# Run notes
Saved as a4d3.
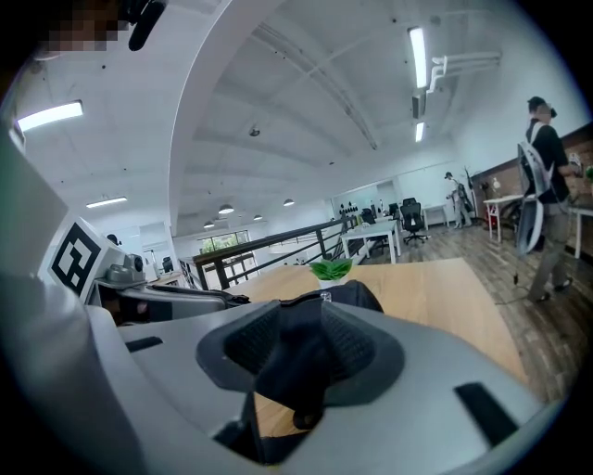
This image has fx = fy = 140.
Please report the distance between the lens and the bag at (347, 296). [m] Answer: 0.16
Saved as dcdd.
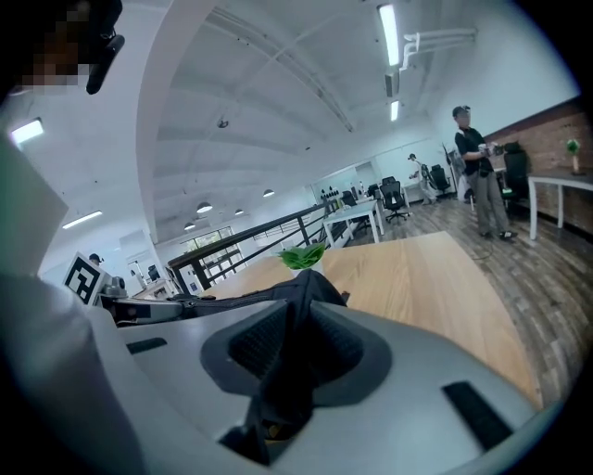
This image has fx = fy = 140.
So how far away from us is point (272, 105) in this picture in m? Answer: 2.61
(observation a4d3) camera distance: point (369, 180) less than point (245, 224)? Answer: yep
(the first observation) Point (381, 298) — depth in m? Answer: 0.38
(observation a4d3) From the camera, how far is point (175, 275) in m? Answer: 1.81
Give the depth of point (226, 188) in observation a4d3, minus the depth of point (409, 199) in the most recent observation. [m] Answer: 0.89
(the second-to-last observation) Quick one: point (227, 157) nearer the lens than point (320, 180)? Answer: yep
